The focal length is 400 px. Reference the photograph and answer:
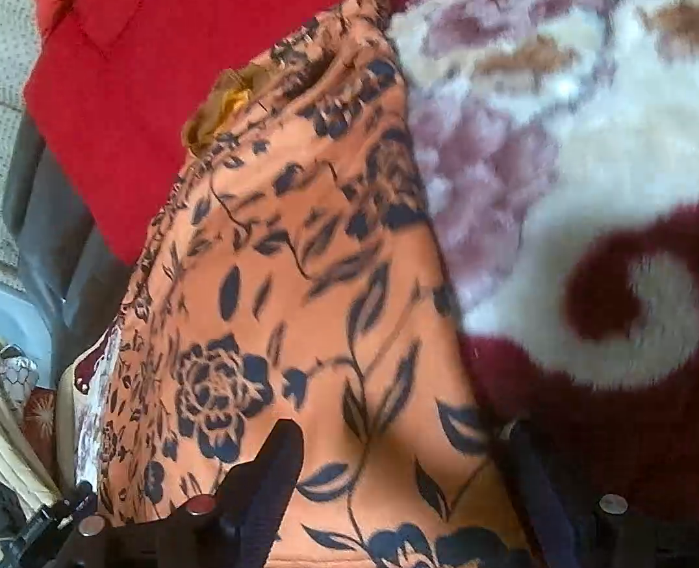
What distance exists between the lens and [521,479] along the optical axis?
0.09 m

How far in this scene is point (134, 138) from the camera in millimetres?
536

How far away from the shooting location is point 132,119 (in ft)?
1.71

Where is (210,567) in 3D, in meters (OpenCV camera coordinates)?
(-0.029, 0.053, 0.059)

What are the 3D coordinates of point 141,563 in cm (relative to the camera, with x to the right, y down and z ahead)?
(-4.5, 5.5, 5.9)

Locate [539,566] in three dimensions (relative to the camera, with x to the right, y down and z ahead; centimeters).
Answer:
(5.0, 7.8, 8.0)

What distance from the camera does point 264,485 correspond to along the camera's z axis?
3.34 inches

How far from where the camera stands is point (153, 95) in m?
0.49

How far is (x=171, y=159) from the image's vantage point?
53.4 centimetres

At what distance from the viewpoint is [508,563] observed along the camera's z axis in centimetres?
8.5

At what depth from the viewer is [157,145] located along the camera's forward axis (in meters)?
0.53

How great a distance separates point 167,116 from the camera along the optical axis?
503 millimetres
